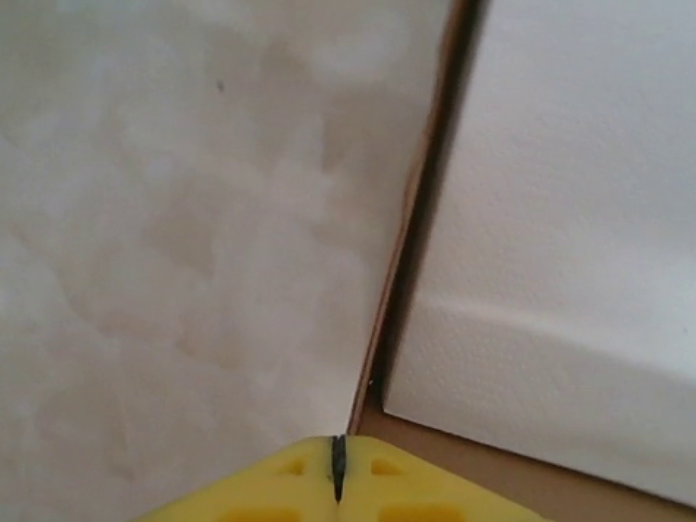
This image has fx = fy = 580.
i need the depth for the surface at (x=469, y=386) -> 0.150 meters.
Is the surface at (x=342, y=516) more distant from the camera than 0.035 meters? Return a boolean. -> True
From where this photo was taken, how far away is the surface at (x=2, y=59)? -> 0.156 meters.
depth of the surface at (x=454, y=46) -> 0.139 meters.
